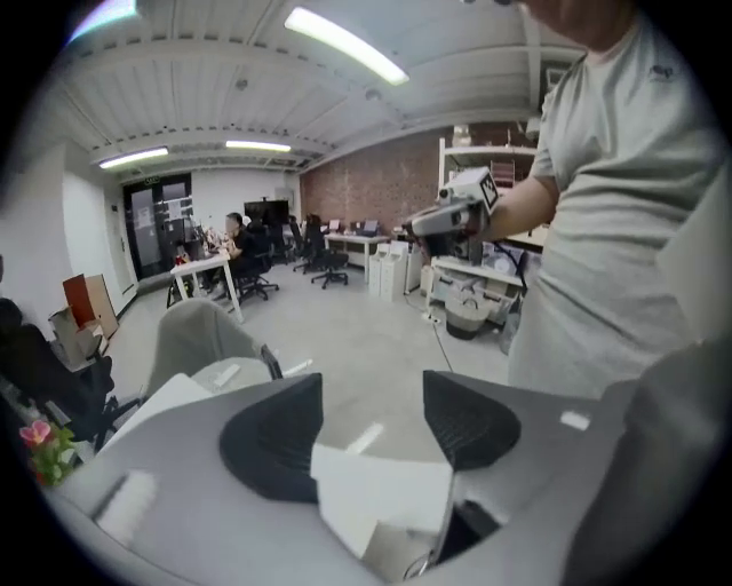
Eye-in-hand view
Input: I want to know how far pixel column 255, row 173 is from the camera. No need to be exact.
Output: 3.7 m
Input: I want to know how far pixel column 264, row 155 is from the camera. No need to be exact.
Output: 3.0 m
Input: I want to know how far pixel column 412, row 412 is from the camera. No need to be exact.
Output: 0.9 m
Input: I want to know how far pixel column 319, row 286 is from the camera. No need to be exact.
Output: 2.8 m
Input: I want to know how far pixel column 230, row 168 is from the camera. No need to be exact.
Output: 3.2 m
